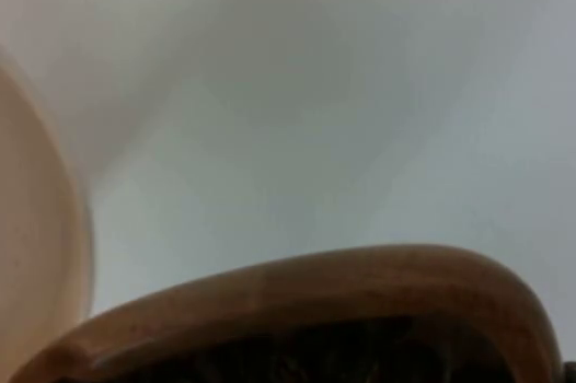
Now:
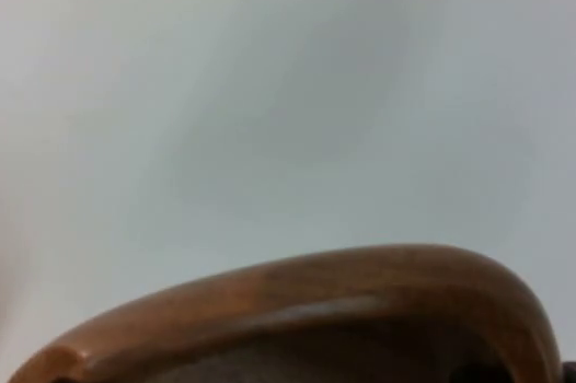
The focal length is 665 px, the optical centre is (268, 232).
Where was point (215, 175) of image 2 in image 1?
[371, 32]
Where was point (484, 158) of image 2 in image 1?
out of view
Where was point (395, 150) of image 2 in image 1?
[554, 52]
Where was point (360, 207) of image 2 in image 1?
[507, 102]
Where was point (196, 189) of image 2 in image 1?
[348, 43]
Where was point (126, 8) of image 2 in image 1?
out of view
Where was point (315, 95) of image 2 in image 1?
out of view
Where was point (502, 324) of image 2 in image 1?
on the gripper
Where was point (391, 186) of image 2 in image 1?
[541, 88]
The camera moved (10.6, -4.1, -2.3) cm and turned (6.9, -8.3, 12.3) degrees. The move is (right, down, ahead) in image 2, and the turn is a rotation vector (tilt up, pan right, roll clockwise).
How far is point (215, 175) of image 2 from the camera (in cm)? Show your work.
In image 1: (371, 32)
Lens distortion: small
Without the rotation = (371, 32) rotated by (-6.9, 8.3, -12.3) degrees = (430, 84)
Parallax in x = 430 - 215 = 215 px
Pixels from centre = 430 - 268 = 162 px
Depth = (focal length × move right - pixels from centre × move ahead) / parallax = (665 × 10.6 - 162 × (-2.3)) / 215 = (7049 - (-372.6)) / 215 = 7421.6 / 215 = 34.5 cm
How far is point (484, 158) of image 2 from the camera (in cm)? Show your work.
In image 1: out of view, so can't triangulate
Depth ≈ 34.6 cm
